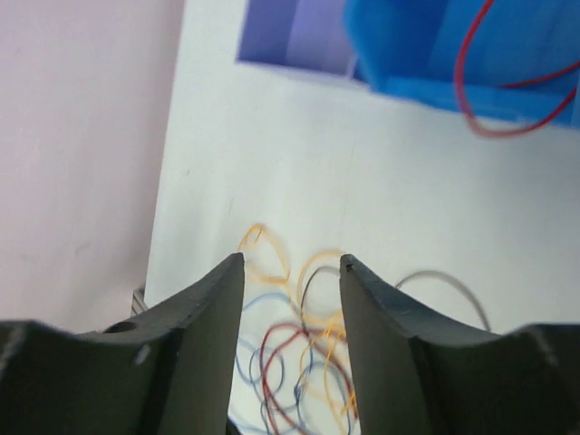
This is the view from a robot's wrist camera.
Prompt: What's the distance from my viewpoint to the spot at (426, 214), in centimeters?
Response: It's roughly 31.6 cm from the lens.

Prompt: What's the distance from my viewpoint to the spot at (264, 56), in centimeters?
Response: It's roughly 40.4 cm from the lens.

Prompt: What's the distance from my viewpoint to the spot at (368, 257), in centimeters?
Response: It's roughly 36.1 cm from the lens.

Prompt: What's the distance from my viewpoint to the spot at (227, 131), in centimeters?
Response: It's roughly 52.9 cm from the lens.

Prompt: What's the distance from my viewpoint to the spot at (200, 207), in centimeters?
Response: It's roughly 58.9 cm from the lens.

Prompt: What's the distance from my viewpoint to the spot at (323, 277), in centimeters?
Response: It's roughly 40.4 cm from the lens.

